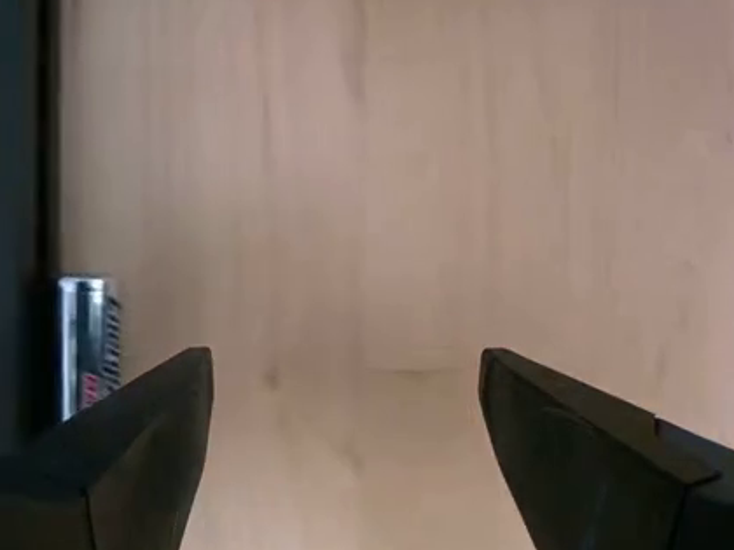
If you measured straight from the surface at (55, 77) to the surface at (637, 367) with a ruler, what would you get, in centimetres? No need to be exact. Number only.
14
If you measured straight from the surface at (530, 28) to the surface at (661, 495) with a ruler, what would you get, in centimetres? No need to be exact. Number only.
10
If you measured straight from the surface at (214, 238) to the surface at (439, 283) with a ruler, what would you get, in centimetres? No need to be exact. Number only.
5
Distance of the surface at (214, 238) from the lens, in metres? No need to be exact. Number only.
0.12
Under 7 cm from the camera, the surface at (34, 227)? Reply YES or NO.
NO
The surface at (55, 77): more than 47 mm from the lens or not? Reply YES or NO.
YES
